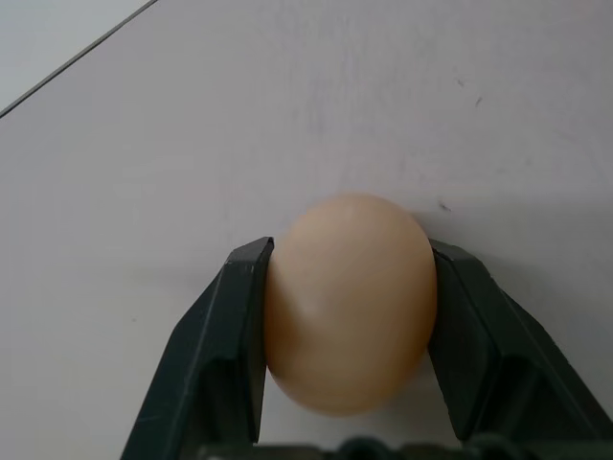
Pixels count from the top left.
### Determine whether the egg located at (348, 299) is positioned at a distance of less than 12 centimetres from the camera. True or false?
true

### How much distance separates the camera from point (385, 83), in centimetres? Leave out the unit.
12.1

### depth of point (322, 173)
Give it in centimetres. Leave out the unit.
12.0

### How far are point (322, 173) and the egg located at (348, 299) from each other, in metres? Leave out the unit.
0.057

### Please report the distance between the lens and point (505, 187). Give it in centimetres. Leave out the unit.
9.5

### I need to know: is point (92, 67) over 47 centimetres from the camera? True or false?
false

